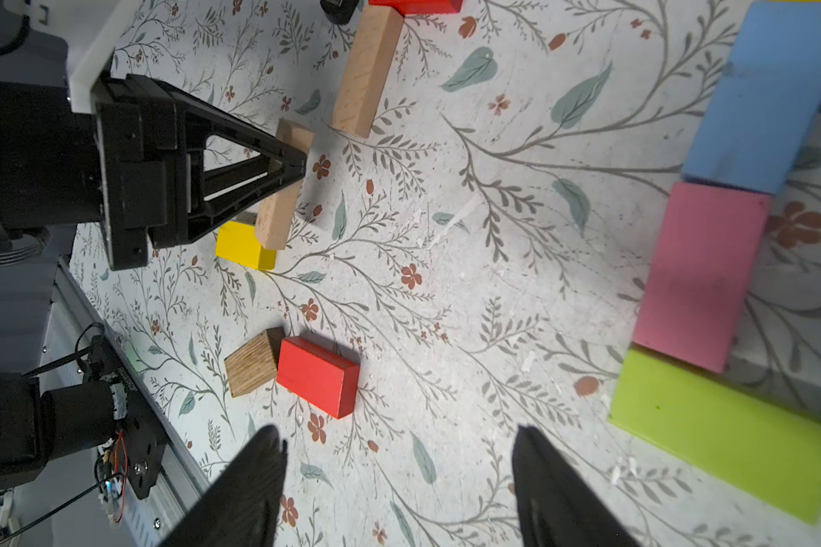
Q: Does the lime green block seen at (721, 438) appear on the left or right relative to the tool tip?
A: right
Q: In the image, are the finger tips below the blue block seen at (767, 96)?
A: Yes
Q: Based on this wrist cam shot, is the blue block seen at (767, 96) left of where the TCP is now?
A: No
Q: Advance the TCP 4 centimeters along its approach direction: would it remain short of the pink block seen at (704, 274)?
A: Yes
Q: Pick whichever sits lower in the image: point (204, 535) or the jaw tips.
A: Point (204, 535)
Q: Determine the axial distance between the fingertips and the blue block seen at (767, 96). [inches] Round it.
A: 3
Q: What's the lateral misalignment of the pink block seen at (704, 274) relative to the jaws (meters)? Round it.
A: right by 0.11
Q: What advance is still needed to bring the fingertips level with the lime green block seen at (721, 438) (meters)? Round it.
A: 0.03
